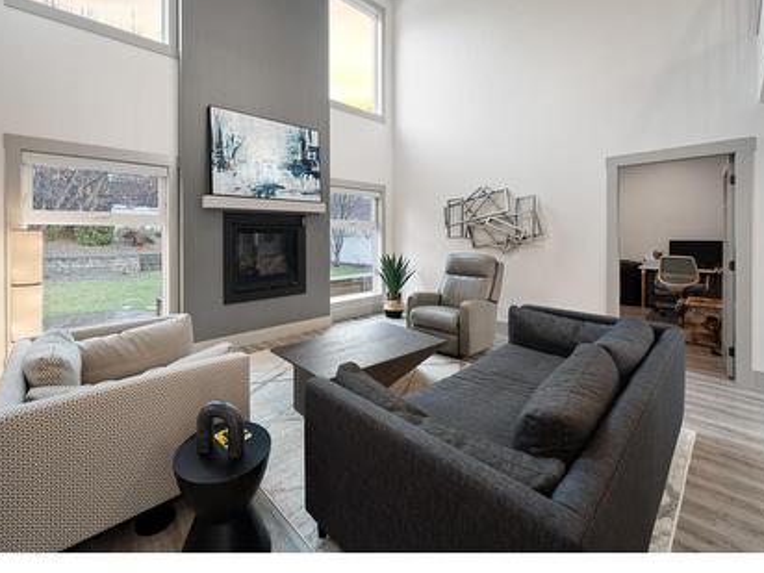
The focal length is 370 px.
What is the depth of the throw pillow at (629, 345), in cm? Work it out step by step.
Opposite edges: (613, 361), (652, 325)
True span ≈ 25.0 cm
Span in pixels = √((652 - 613)² + (361 - 325)²) = 53 px
Depth = focal length · true span / span in pixels = 370 · 25.0 / 53 = 174.5 cm
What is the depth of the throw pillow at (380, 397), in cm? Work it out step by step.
Opposite edges: (337, 369), (426, 418)
True span ≈ 38.3 cm
Span in pixels = √((426 - 337)² + (418 - 369)²) = 102 px
Depth = focal length · true span / span in pixels = 370 · 38.3 / 102 = 138.9 cm
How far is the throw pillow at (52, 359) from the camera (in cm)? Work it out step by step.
Opposite edges: (22, 362), (82, 362)
True span ≈ 25.5 cm
Span in pixels = 82 - 22 = 60 px
Depth = focal length · true span / span in pixels = 370 · 25.5 / 60 = 157.2 cm
